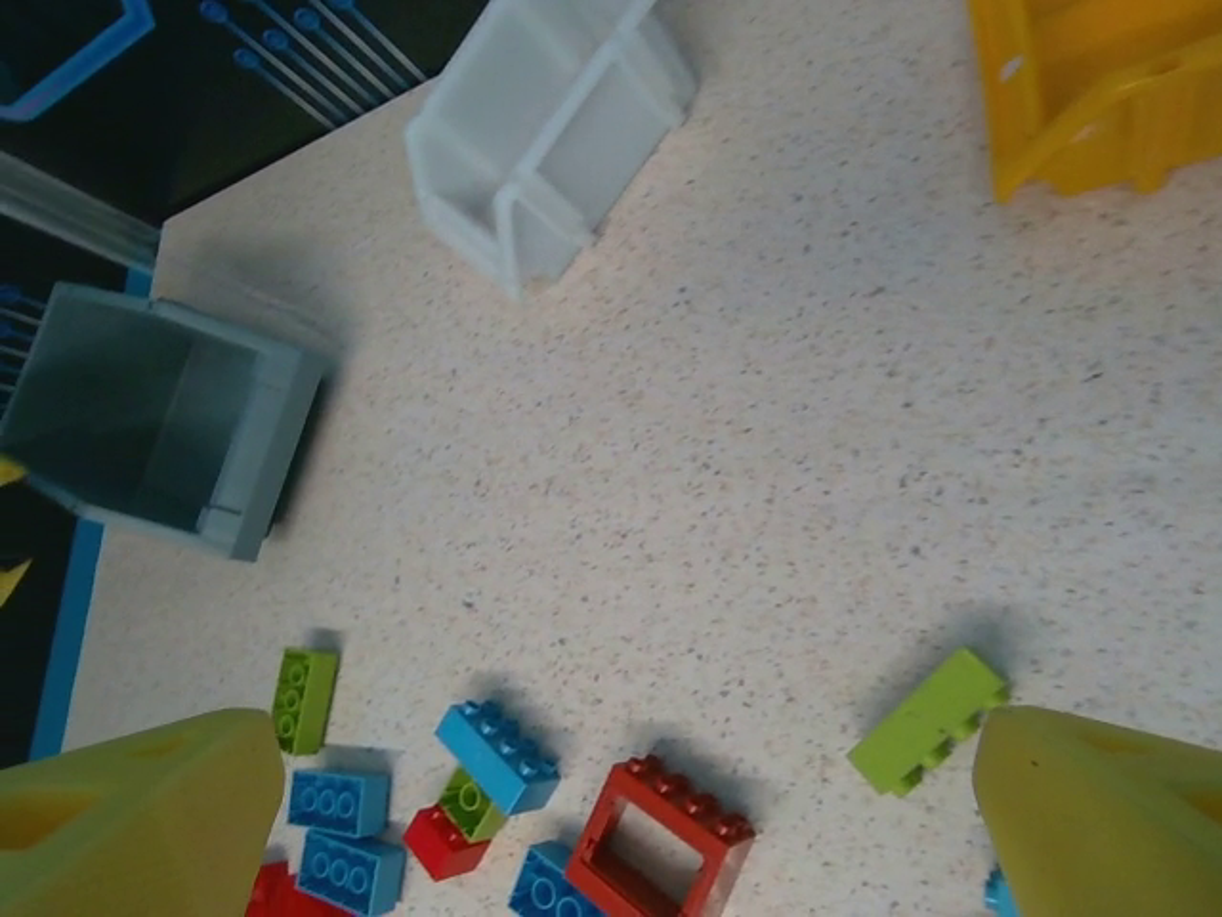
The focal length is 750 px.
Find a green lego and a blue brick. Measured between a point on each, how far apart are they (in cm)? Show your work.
Green lego: pixel (940, 715), depth ≈ 27.9 cm
Blue brick: pixel (482, 736), depth ≈ 38.3 cm
Gap across the image ≈ 19.6 cm
Depth gap = 38.3 − 27.9 = 10.4 cm
Distance = √(gap across the image² + depth gap²) = √(19.6² + 10.4²) = 22.2 cm
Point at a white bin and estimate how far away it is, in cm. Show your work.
Position in the image: (516, 104)
Opposite edges: (457, 53), (629, 183)
Size in pixels = √((629 − 457)² + (183 − 53)²) = 216 px
Physical size ≈ 13.3 cm
Distance = focal length × physical size / size in pixels = 750 × 13.3 / 216 = 46.2 cm
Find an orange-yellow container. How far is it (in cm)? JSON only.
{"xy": [1100, 86], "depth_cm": 25.9}
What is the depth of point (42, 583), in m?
0.713
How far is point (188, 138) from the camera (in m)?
0.681
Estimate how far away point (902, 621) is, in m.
0.323
